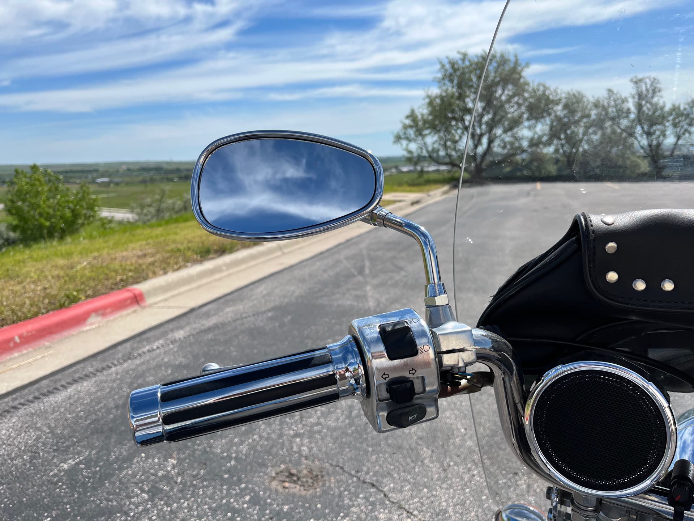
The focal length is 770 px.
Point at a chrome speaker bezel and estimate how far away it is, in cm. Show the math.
Position in the image: (613, 371)
Endpoints: (527, 399), (675, 450)
Size in the image = sqrt((675 - 527)**2 + (450 - 399)**2) = 157 px
True size ~ 9.0 cm
Distance from the camera = focal length * true size / size in the image = 770 * 9.0 / 157 = 44.1 cm
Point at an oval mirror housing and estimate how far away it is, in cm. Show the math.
Position in the image: (282, 185)
Endpoints: (191, 190), (382, 181)
Size in the image = sqrt((382 - 191)**2 + (190 - 181)**2) = 191 px
True size ~ 13.5 cm
Distance from the camera = focal length * true size / size in the image = 770 * 13.5 / 191 = 54.4 cm
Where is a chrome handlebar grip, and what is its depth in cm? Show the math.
Position in the image: (247, 394)
Endpoints: (130, 422), (362, 365)
Size in the image = sqrt((362 - 130)**2 + (422 - 365)**2) = 239 px
True size ~ 13.7 cm
Distance from the camera = focal length * true size / size in the image = 770 * 13.7 / 239 = 44.1 cm
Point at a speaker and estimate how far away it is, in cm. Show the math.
Position in the image: (600, 428)
Endpoints: (529, 397), (671, 460)
Size in the image = sqrt((671 - 529)**2 + (460 - 397)**2) = 155 px
True size ~ 9.1 cm
Distance from the camera = focal length * true size / size in the image = 770 * 9.1 / 155 = 45.2 cm
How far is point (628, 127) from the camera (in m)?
0.529
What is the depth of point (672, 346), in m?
0.481
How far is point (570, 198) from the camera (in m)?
0.557
